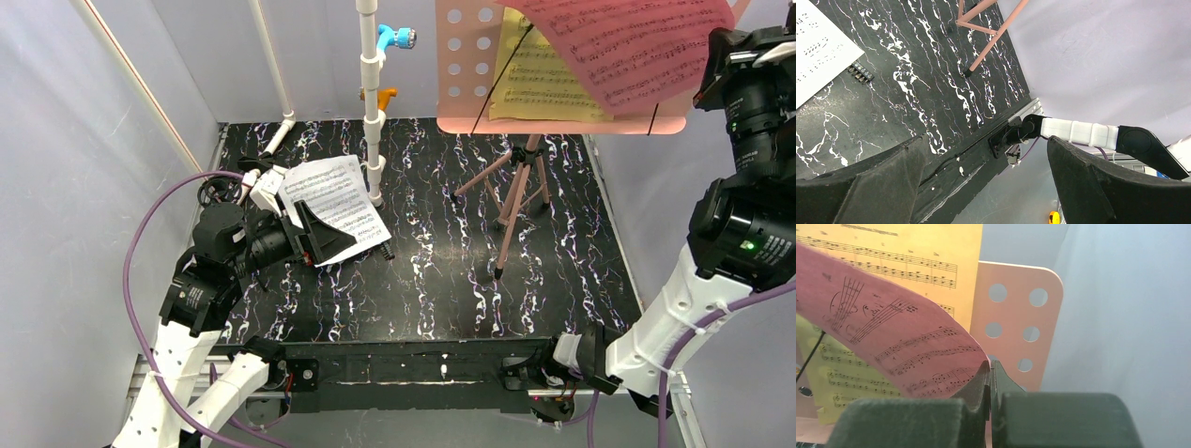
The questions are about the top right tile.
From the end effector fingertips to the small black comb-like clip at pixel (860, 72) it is 13.5 in.
